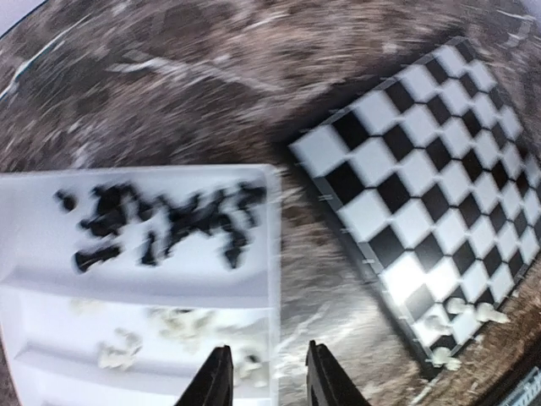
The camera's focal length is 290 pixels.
Quick one: depth of the chessboard @ column 421, row 171? A rough figure will do. -> 228 mm
How far from the tips of my gripper is the white divided tray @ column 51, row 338? A rough figure will do. -> 262 mm
The gripper needs to line up with the white pawn @ column 485, row 313; what side-to-side move does that take? A rough figure will do. -> right: 217 mm
Operator question: is the chessboard @ column 421, row 171 on the right of the gripper? True or false? -> true
